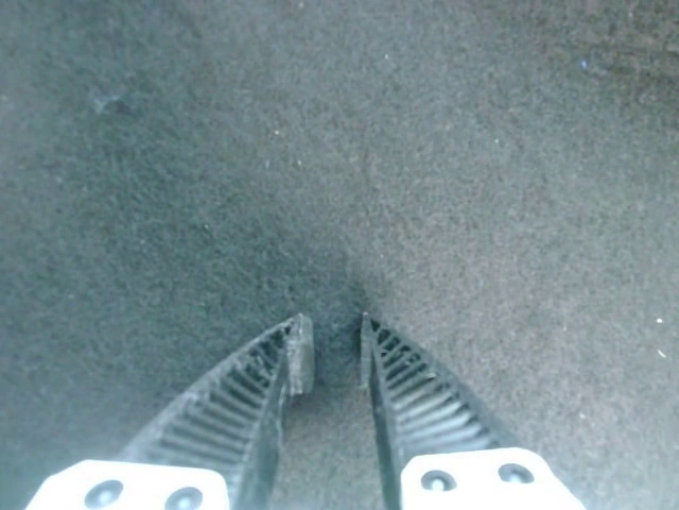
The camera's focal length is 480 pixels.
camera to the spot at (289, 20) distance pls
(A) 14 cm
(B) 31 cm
(A)
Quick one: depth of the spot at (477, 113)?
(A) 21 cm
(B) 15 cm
(B)
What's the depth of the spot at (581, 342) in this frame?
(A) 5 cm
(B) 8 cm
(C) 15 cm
(C)
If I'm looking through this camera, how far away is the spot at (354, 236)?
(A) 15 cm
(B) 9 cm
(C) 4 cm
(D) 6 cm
(A)
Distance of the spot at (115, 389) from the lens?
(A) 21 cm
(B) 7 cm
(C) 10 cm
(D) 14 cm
(D)
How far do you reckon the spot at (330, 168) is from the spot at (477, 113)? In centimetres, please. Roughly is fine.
5 cm
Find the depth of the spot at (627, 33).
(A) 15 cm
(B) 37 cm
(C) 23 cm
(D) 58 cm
(A)
